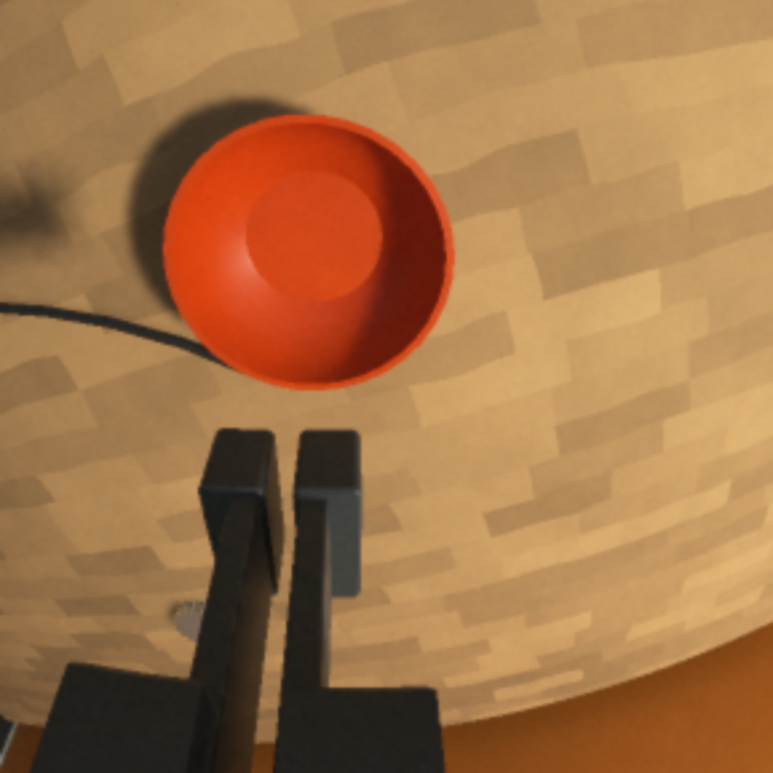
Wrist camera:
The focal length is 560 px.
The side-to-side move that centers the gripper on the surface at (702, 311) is 18.8 cm to the right.
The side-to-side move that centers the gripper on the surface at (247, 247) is 3.3 cm to the left.
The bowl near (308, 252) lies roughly 15.0 cm from the fingertips.
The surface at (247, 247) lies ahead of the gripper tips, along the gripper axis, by 15.0 cm.
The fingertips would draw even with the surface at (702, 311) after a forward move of 14.7 cm.
